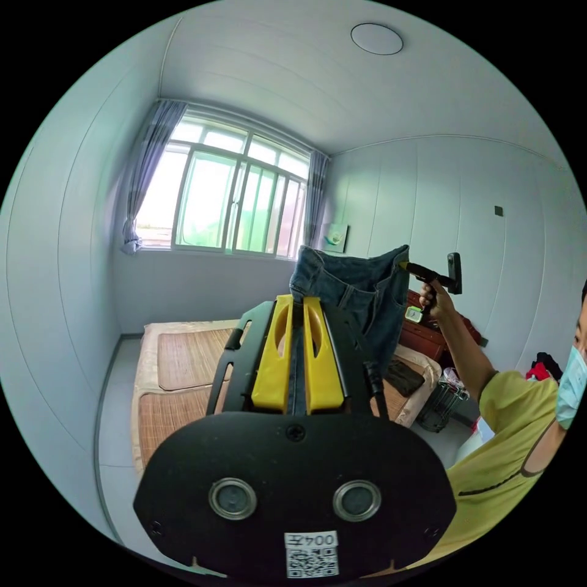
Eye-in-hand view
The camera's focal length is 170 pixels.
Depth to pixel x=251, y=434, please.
Its depth is about 44 mm.
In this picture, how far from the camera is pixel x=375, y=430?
It's 45 mm away.
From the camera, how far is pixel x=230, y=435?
Pixel x=230, y=435 sits about 43 mm away.
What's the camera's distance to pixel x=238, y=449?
Roughly 39 mm from the viewpoint.
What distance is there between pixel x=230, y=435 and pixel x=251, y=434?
Just about 7 mm.
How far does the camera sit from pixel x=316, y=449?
Its depth is about 41 mm.
